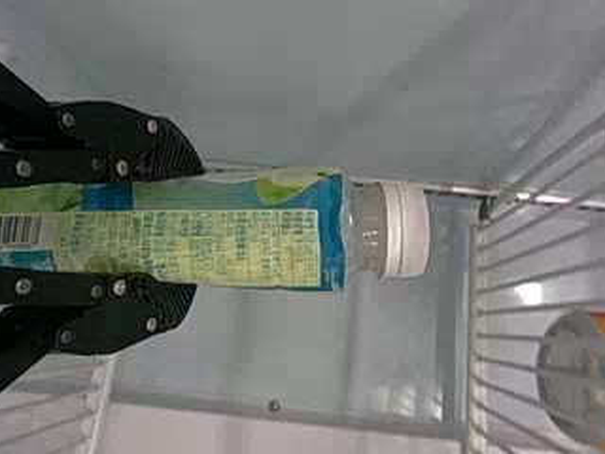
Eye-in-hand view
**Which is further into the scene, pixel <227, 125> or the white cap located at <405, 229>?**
Pixel <227, 125>.

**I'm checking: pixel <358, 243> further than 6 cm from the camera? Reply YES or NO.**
YES.

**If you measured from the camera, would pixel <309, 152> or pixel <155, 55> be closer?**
Pixel <155, 55>.

